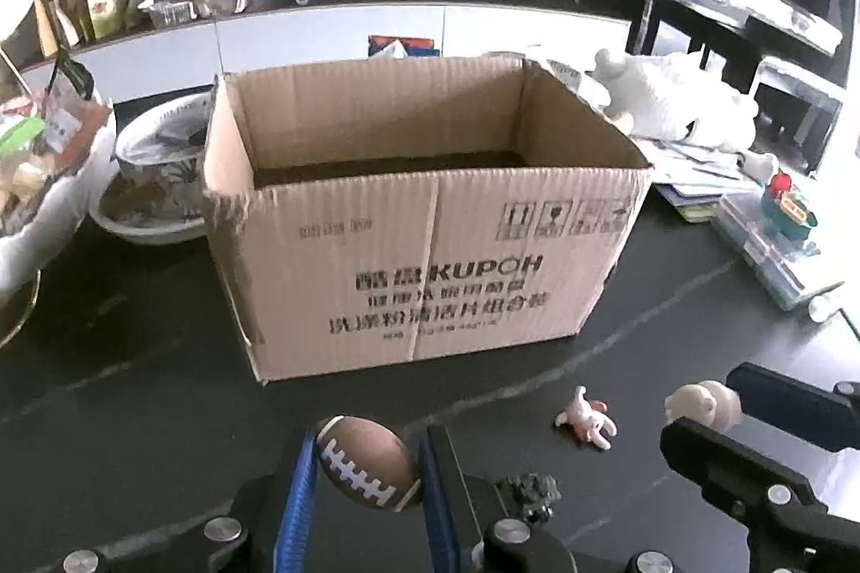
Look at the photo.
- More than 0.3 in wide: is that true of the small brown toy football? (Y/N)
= Y
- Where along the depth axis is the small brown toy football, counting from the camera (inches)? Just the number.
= 4.3
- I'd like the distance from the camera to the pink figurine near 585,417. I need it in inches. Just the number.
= 10.6
